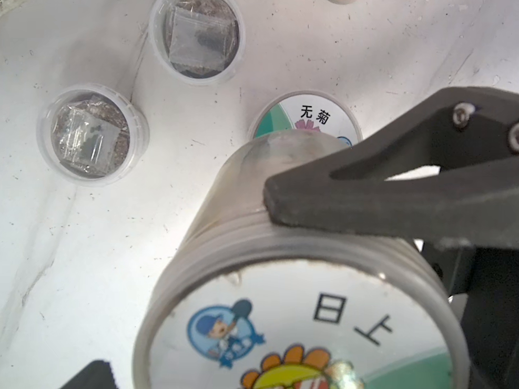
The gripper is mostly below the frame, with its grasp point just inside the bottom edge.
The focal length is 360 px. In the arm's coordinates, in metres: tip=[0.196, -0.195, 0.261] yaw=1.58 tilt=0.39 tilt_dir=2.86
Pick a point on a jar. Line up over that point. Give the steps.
Jar: pixel (299, 361)
Going straight down, the gripper lands at: (288, 381)
Offset right in the picture ≈ 0.001 m
Offset up in the picture ≈ 0.013 m
Picture right, in the arm's axes = (cos(yaw), sin(yaw)) = (cos(1.58), sin(1.58)) = (-0.009, 1.000)
Picture up, in the arm's axes = (-sin(yaw), cos(yaw)) = (-1.000, -0.009)
Move = offset right × picture right + offset up × picture up = 0.001 × (-0.009, 1.000) + 0.013 × (-1.000, -0.009) = (-0.013, 0.001) m
New position = tip + move = (0.196, -0.195) + (-0.013, 0.001) = (0.183, -0.194) m
Length of the move = √((-0.013)² + 0.001²) = 0.013 m
Lined up before the move (within 0.02 m)? 0.013 < 0.02, so yes
